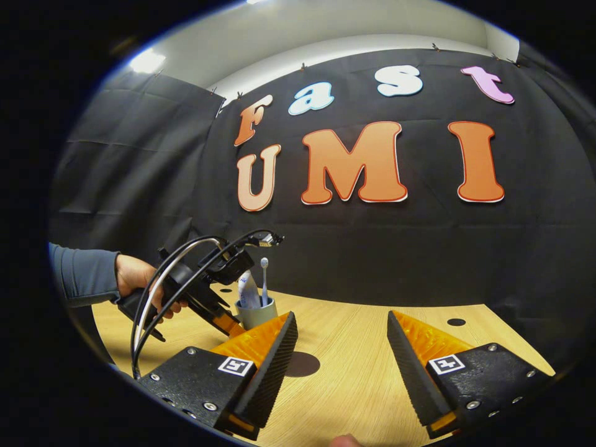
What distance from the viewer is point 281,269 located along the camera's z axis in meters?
0.755

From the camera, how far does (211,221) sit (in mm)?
968

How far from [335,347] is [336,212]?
44.4 centimetres

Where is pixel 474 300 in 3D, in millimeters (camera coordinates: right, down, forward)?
(504, 265, 371)

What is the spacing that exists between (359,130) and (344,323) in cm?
66.2

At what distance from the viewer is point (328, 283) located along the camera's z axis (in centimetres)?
64.6

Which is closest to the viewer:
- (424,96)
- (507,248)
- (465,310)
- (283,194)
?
(507,248)

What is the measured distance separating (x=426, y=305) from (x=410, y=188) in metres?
0.409

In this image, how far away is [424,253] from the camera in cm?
46.7

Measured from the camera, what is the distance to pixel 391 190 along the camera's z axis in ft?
1.674

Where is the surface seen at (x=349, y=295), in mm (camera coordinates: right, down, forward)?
(162, 274, 606)

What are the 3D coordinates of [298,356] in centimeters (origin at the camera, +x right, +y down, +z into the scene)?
(-1.5, 28.9, 30.7)

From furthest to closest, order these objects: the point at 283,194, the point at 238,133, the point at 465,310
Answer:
the point at 238,133 > the point at 283,194 > the point at 465,310

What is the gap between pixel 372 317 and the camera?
46.5 cm

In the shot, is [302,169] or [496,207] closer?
[496,207]

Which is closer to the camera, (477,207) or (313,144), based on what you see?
(477,207)

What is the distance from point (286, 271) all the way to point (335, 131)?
0.607 meters

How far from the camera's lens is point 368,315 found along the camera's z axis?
1.585 feet

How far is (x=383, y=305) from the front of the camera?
1.774 ft

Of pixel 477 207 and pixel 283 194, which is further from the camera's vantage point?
pixel 283 194

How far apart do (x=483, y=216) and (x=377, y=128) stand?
44.3 cm

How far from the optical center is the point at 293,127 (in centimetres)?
73.0

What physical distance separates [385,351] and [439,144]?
2.020 ft
